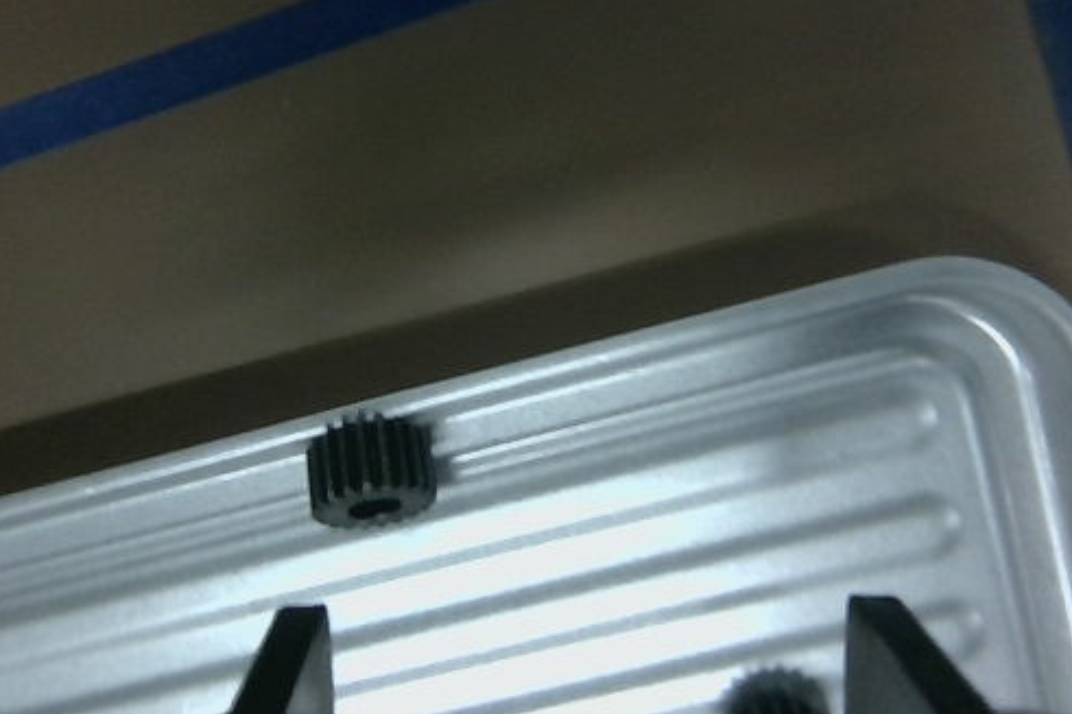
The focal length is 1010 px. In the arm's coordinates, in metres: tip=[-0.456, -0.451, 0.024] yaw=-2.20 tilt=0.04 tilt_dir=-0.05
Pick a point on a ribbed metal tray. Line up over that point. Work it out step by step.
Ribbed metal tray: at (666, 505)
Where the gripper would land: (578, 589)
Error right in the picture ≈ 0.016 m
Error up in the picture ≈ 0.015 m
Picture right, in the arm's axes = (cos(yaw), sin(yaw)) = (cos(-2.20), sin(-2.20)) = (-0.589, -0.808)
Picture up, in the arm's axes = (-sin(yaw), cos(yaw)) = (0.808, -0.589)
Move = error right × picture right + error up × picture up = 0.016 × (-0.589, -0.808) + 0.015 × (0.808, -0.589) = (0.003, -0.022) m
Target = tip + move = (-0.456, -0.451) + (0.003, -0.022) = (-0.453, -0.473) m
Distance to move = √(0.003² + (-0.022)²) = 0.022 m
Lined up to begin with (within 0.02 m)? 0.022 ≥ 0.02, so no
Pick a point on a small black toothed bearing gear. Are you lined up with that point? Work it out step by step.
Small black toothed bearing gear: at (370, 466)
Where the gripper would land: (578, 589)
Error right in the picture ≈ -0.035 m
Error up in the picture ≈ 0.025 m
Picture right, in the arm's axes = (cos(yaw), sin(yaw)) = (cos(-2.20), sin(-2.20)) = (-0.589, -0.808)
Picture up, in the arm's axes = (-sin(yaw), cos(yaw)) = (0.808, -0.589)
Move = error right × picture right + error up × picture up = -0.035 × (-0.589, -0.808) + 0.025 × (0.808, -0.589) = (0.041, 0.014) m
Target = tip + move = (-0.456, -0.451) + (0.041, 0.014) = (-0.415, -0.437) m
Distance to move = √(0.041² + 0.014²) = 0.043 m
Lined up (within 0.02 m)? 0.043 ≥ 0.02, so no
